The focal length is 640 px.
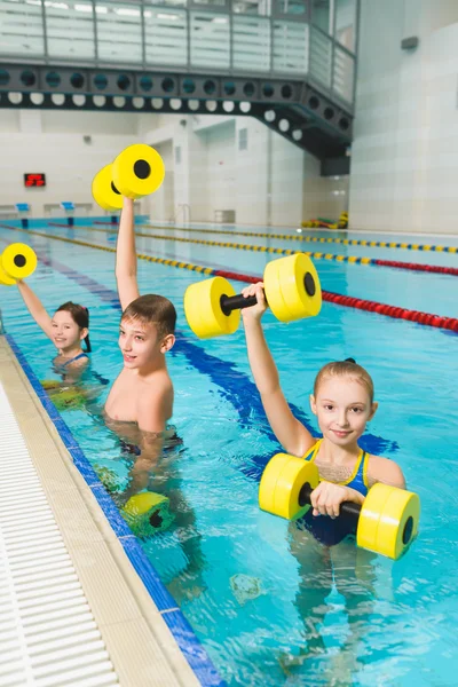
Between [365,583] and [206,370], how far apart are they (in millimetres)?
3066

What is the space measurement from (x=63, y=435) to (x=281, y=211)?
70.7ft

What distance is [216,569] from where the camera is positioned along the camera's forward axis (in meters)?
2.16

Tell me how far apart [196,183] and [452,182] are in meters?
17.1

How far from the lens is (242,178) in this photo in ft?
86.0

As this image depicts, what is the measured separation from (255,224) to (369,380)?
23.9 meters

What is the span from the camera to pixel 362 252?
505 inches

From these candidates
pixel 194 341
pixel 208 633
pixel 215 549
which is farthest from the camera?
pixel 194 341

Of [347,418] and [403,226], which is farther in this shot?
[403,226]

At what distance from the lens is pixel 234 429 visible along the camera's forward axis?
364 cm

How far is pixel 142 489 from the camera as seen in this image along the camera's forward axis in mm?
2729

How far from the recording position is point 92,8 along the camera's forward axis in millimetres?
14891

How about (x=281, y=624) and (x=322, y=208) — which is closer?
(x=281, y=624)

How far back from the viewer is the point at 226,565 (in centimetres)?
220

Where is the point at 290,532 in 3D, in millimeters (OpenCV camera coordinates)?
(220, 681, 2285)

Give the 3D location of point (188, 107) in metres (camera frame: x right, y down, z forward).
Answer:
(-1.15, -6.69, 18.00)

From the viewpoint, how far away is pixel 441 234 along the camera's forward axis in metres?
16.1

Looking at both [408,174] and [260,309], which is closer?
[260,309]

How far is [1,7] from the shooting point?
14195mm

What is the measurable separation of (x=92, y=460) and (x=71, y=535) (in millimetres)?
1226

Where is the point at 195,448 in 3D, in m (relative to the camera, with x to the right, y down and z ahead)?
(-0.18, 0.55, 3.33)

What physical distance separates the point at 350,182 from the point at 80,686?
1911cm

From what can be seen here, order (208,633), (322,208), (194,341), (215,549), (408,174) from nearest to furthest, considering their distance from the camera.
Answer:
1. (208,633)
2. (215,549)
3. (194,341)
4. (408,174)
5. (322,208)
